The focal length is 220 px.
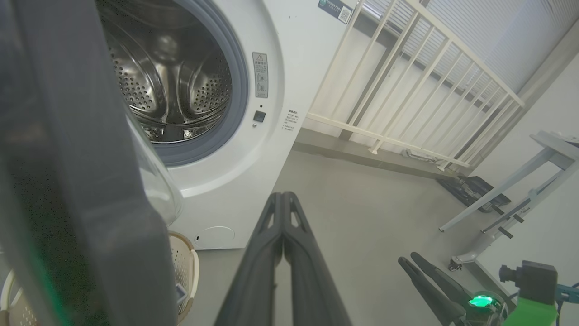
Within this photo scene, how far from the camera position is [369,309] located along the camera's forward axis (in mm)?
728

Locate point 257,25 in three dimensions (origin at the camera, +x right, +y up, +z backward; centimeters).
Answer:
(-4.8, 20.6, -34.2)

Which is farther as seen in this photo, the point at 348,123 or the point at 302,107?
the point at 348,123

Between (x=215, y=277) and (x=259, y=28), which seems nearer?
(x=259, y=28)

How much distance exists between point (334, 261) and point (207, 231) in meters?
0.517

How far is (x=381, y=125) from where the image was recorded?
5.814ft

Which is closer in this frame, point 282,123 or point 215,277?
point 282,123

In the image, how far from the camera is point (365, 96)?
1524 mm

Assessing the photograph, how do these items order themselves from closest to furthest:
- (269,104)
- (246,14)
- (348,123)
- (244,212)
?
(246,14) < (269,104) < (244,212) < (348,123)

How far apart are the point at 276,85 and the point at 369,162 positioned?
5.204 ft

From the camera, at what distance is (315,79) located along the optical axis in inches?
16.66

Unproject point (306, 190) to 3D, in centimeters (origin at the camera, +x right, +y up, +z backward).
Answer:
(9.6, -17.5, -119.3)

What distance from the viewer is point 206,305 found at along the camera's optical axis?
1.743ft

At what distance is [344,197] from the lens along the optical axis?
1293 mm

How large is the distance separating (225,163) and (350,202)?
3.150ft

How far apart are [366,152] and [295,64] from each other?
1591mm

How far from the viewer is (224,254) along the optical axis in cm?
64.6

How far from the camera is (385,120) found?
1.730m

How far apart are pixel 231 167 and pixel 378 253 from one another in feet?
2.717

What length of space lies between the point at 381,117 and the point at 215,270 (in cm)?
154.3

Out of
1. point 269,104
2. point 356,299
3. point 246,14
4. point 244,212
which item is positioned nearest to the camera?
point 246,14

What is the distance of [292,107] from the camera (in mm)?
446

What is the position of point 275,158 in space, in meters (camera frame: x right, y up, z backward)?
(-0.028, -0.001, -0.502)
